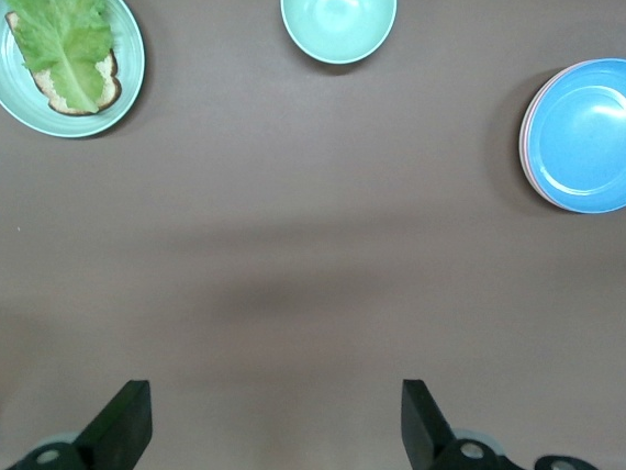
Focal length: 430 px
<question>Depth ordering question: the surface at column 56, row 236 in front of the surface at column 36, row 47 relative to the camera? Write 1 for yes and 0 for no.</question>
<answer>0</answer>
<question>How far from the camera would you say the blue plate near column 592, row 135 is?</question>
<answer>22.7 inches</answer>
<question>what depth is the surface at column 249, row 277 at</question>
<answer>23.7 inches</answer>
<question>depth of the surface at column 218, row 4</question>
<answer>20.6 inches</answer>
